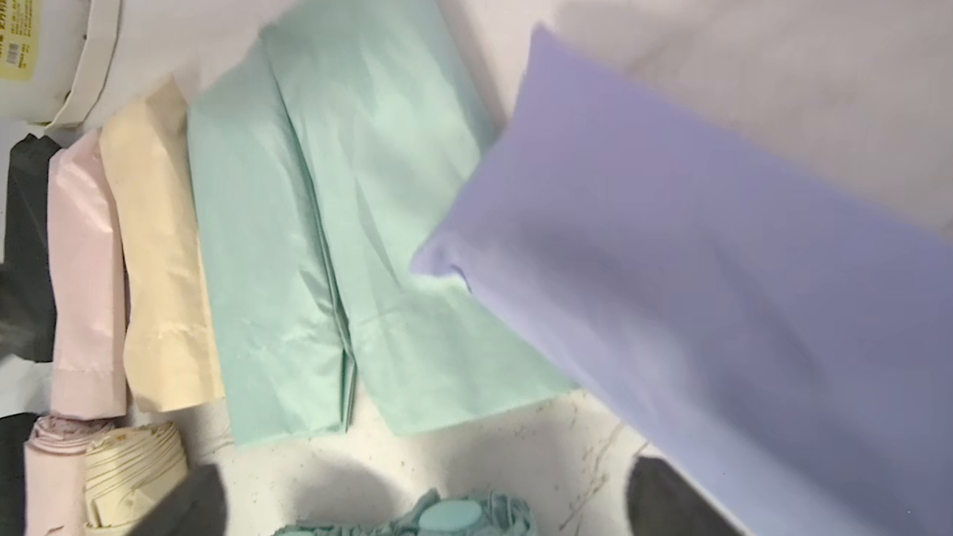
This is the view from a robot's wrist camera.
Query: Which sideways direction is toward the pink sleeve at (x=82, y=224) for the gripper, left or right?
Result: Left
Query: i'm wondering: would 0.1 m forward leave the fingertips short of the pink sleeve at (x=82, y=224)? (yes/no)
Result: Yes
